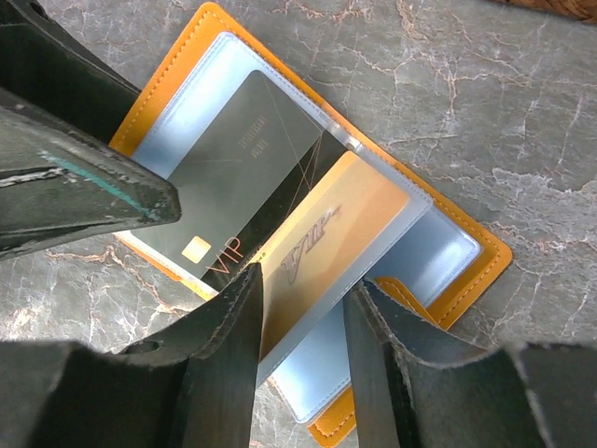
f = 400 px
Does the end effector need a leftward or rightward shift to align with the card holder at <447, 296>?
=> Right.
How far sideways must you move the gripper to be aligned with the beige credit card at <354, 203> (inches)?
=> Right: 0.7 inches.
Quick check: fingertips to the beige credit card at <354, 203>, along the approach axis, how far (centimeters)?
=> Approximately 1.5 centimeters.
